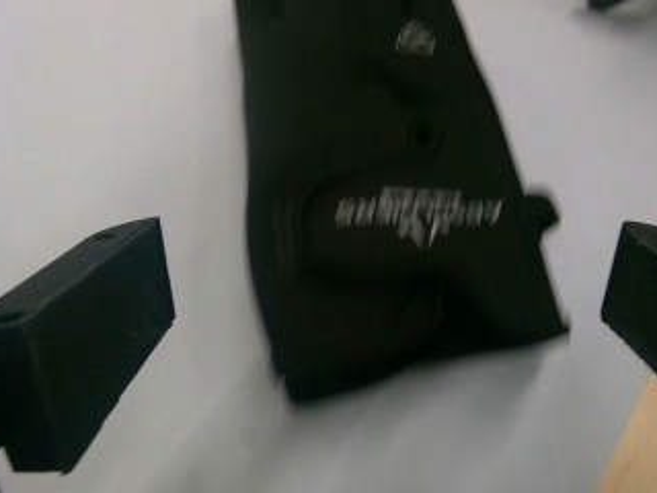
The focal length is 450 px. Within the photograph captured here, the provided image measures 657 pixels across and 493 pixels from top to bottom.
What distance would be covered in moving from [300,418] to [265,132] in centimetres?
8.8

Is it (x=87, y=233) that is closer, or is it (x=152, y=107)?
(x=87, y=233)

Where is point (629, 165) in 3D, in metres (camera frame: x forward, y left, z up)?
(0.188, -0.134, 0.036)

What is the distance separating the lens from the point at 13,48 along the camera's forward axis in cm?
20.6

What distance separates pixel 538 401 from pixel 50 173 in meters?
0.199

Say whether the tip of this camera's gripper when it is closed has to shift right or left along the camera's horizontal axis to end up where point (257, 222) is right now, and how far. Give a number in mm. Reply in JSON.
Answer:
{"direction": "left", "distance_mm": 36}

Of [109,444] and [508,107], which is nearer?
[109,444]

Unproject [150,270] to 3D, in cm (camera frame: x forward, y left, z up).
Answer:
(7.9, 3.1, -0.4)

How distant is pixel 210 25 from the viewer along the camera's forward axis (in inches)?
8.55

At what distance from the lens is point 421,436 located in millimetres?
140

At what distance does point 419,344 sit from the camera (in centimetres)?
12.4

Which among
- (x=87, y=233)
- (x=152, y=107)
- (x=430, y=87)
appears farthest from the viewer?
(x=152, y=107)

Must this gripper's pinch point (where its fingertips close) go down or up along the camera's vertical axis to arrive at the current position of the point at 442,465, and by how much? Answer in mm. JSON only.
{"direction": "down", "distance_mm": 62}

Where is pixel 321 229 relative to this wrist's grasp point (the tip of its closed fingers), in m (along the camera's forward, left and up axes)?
(0.001, 0.020, 0.011)

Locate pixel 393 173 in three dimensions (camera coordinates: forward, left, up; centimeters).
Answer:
(11.6, -1.7, 1.9)

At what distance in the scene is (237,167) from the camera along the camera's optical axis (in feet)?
0.598

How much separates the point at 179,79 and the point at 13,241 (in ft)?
0.307

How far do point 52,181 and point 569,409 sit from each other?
0.206 meters

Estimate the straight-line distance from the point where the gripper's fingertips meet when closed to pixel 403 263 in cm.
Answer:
0.5

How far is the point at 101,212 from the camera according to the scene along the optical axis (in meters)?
0.172

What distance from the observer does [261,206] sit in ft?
0.375

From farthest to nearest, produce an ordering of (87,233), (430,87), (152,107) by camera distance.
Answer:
(152,107), (87,233), (430,87)

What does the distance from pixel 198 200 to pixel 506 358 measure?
0.420 feet

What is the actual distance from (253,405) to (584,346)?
118 millimetres

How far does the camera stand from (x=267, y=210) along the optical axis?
11.2 centimetres

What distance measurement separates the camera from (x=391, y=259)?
0.379ft

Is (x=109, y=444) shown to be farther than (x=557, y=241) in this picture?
No
